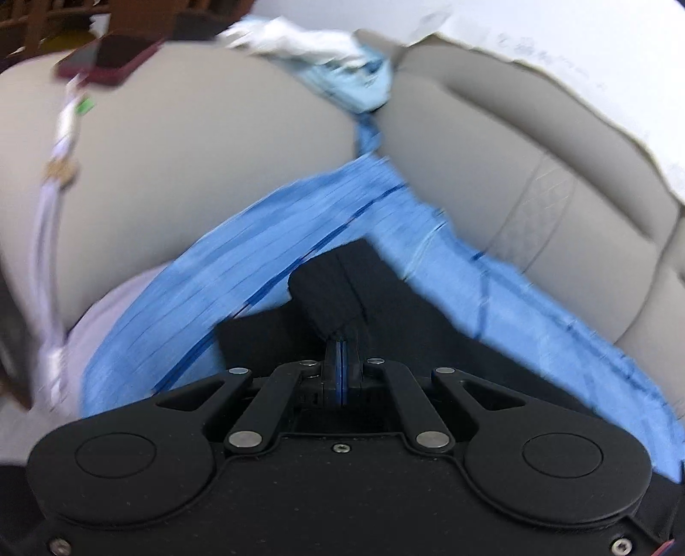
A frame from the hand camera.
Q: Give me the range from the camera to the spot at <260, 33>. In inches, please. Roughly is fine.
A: approximately 16 in
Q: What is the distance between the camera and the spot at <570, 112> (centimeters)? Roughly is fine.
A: approximately 44 cm
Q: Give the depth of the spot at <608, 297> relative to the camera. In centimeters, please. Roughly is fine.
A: approximately 48 cm
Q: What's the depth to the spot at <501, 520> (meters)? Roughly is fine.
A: approximately 0.04 m
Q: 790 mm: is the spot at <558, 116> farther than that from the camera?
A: no
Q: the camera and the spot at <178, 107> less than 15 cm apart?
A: no
